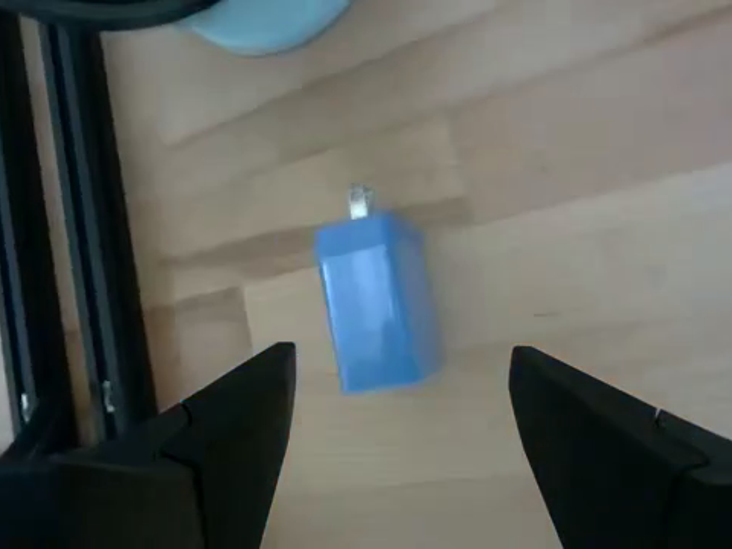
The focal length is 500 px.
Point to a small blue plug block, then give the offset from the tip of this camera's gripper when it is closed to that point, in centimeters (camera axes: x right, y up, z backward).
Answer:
(377, 299), offset (-0.4, 1.2, -4.4)

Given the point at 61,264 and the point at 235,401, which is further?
the point at 61,264

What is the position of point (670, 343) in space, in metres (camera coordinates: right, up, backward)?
(0.104, -0.024, -0.169)

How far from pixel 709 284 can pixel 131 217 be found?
246 millimetres

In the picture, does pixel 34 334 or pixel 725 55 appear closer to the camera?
pixel 725 55

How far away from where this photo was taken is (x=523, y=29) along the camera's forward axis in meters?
0.187

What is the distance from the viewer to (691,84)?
6.69 inches

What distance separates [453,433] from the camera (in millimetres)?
190

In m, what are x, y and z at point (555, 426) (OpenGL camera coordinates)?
(0.033, -0.026, -0.086)

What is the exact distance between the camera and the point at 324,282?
0.162m

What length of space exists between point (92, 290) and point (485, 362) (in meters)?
0.183

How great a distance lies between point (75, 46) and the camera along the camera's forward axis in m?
0.242

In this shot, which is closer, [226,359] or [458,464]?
[458,464]

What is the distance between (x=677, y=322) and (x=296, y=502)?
0.537 feet

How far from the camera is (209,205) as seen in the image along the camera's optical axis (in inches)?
8.98

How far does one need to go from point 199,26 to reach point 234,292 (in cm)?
11.9

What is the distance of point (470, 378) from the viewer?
0.621 feet

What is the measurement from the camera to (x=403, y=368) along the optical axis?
0.153m
